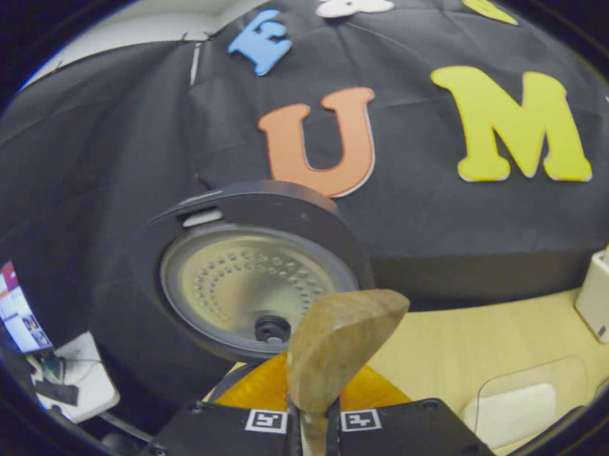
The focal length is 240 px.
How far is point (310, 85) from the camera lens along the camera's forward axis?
20.92 inches

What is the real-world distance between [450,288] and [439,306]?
7.1 centimetres

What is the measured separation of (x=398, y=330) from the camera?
0.47 metres

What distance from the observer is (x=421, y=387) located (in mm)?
290

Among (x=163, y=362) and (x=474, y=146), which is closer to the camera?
(x=474, y=146)

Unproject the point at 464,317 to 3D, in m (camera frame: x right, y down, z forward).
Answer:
(0.382, 0.224, 0.443)

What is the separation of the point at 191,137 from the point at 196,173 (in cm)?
14.2

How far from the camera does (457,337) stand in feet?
1.27

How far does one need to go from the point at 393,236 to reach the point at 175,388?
961 millimetres

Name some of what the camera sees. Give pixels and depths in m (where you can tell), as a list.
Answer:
- raised lid (256, 282)
- holder (608, 298)
- spoon (341, 338): 0.066 m

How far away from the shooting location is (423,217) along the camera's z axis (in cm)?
49.3

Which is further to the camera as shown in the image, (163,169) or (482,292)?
(163,169)

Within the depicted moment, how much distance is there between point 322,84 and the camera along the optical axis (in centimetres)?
51.6

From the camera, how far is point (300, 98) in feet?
1.82

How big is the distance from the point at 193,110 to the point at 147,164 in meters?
0.28

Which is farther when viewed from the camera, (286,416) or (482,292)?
(482,292)

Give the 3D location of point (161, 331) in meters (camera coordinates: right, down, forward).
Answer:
(-0.484, 0.372, 0.630)

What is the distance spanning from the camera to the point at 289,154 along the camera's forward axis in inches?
24.16
